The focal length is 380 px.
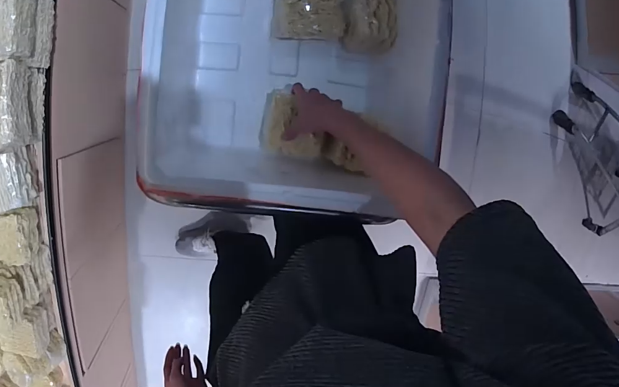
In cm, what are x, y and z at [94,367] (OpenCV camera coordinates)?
(-70.1, 57.1, 101.5)

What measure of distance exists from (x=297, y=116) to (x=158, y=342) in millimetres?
1402

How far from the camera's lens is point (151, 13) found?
45.8 centimetres

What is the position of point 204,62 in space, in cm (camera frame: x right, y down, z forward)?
(-20.5, -27.8, 73.7)

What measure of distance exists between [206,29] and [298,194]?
0.431 m

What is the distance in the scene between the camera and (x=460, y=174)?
1.681m

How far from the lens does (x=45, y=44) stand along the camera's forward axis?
0.619 metres

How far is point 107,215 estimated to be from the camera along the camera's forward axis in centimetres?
112.3

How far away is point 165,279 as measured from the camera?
150.4 cm

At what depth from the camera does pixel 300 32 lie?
0.682 meters

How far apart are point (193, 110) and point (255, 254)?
2.065ft

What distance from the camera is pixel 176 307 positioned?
153.3cm

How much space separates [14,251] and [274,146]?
59.1cm

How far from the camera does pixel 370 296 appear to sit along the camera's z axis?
473 mm

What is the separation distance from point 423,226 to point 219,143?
497mm

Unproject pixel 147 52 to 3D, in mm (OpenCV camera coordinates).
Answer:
(-215, -206, 474)

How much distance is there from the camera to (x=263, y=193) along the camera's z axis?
0.538 m
